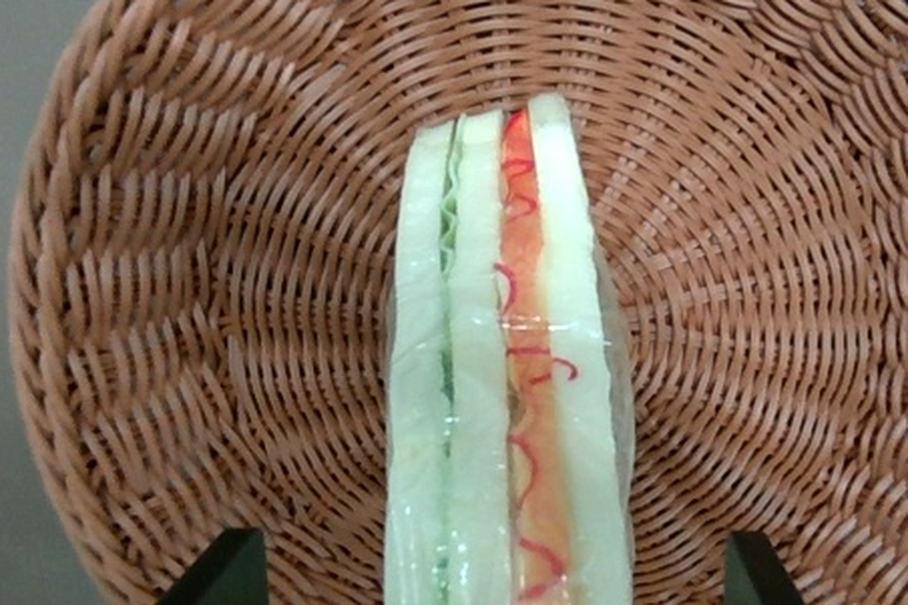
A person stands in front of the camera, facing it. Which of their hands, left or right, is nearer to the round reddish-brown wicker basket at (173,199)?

Right.

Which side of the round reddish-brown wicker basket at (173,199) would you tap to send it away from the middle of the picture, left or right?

Right.

